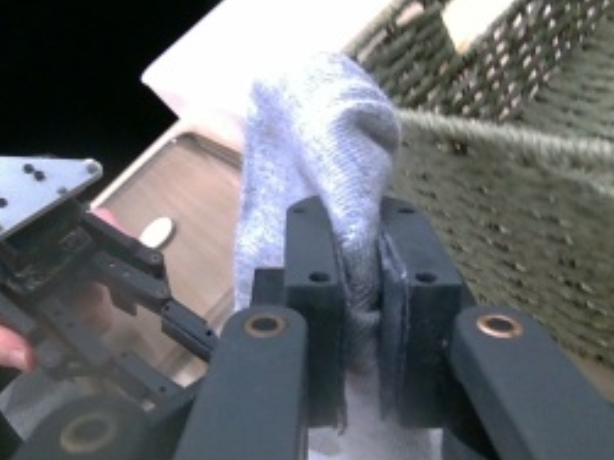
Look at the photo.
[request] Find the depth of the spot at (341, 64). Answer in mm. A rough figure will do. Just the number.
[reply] 119
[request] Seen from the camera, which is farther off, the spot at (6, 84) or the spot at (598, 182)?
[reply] spot at (6, 84)
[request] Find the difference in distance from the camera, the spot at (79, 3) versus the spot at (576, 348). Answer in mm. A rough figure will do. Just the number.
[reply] 1024
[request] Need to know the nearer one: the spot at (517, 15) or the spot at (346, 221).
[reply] spot at (346, 221)
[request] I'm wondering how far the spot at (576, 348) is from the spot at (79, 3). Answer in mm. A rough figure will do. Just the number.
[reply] 1349
